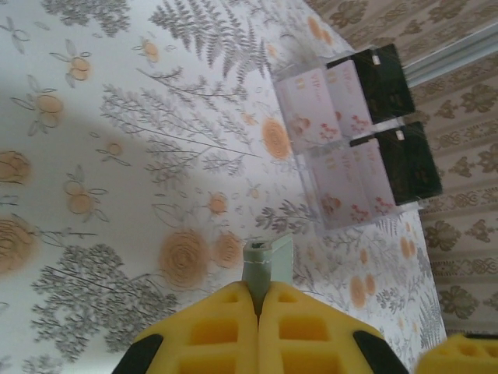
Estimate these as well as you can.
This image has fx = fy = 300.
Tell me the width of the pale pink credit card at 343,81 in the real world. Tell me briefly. About 0.033 metres.
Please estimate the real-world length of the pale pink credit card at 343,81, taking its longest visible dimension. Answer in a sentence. That's around 0.086 metres.
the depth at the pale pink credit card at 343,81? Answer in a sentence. That's 0.350 metres.
